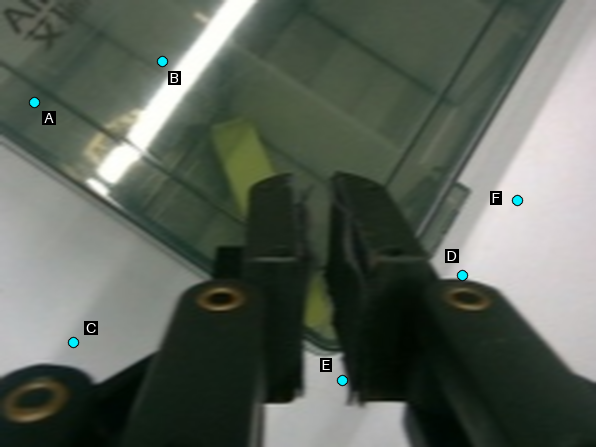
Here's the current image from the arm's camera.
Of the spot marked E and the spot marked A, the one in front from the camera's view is the spot marked A.
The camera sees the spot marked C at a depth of 14.7 cm.
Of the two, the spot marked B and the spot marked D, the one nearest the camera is the spot marked B.
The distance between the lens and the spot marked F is 17.7 cm.
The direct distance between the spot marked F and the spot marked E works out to 8.4 cm.
